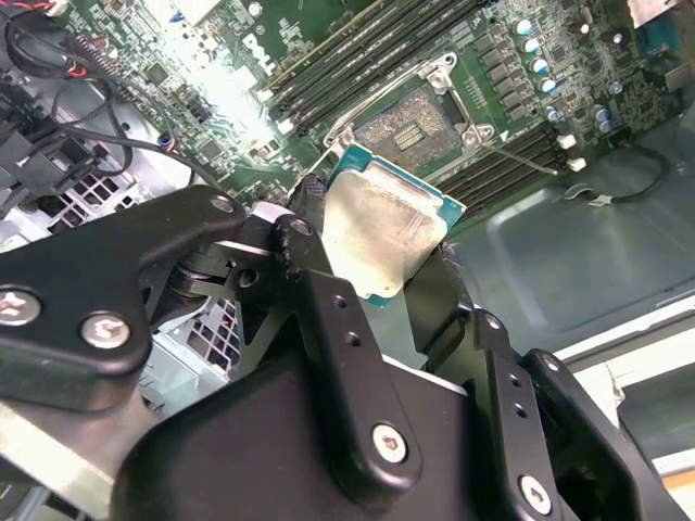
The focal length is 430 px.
[request] How far into the scene is point (394, 154), counting from the camera? Report lengths in m. Round it. Digits only.
[reply] 0.31
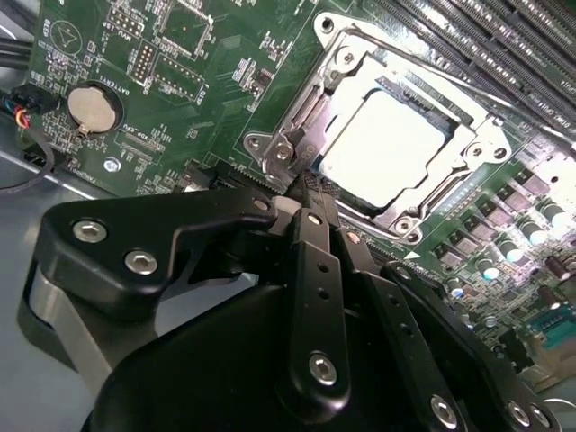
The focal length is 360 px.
[request] How far into the scene is point (537, 220), counting from the camera? Report lengths in m. Round it. Digits only.
[reply] 0.17
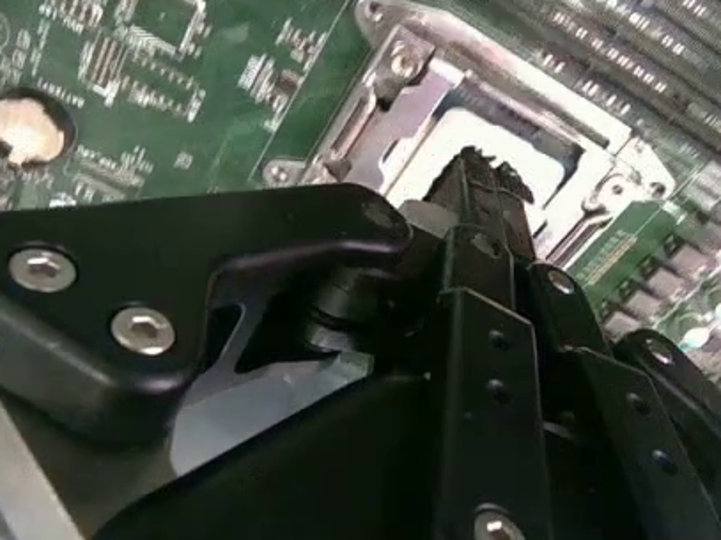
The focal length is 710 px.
[request] How far into the scene is point (511, 239), counting from the camera? Report lengths in m. Round it. Digits only.
[reply] 0.13
